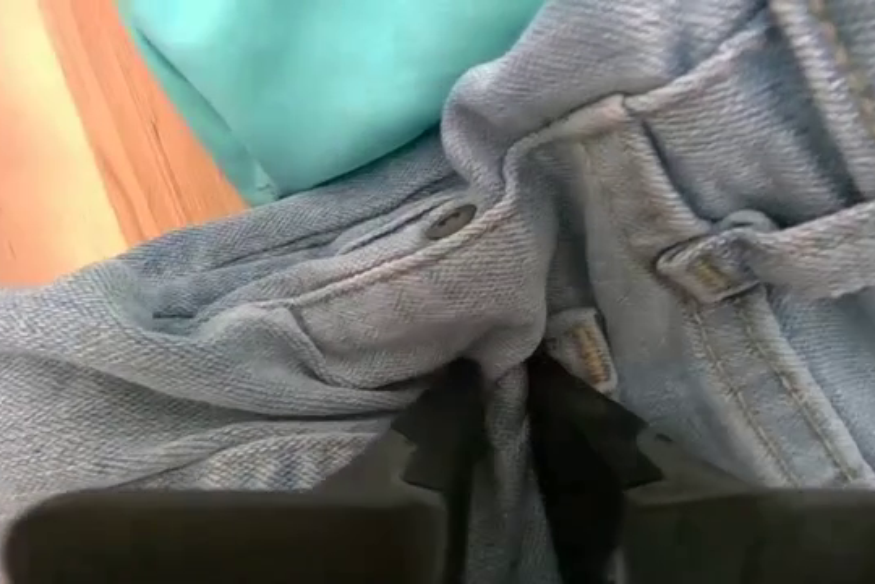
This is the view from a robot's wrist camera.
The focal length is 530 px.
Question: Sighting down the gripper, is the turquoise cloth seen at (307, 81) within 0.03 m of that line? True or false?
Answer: False.

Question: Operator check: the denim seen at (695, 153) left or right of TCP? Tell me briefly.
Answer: The lateral correction needed for the denim seen at (695, 153) is to the right.

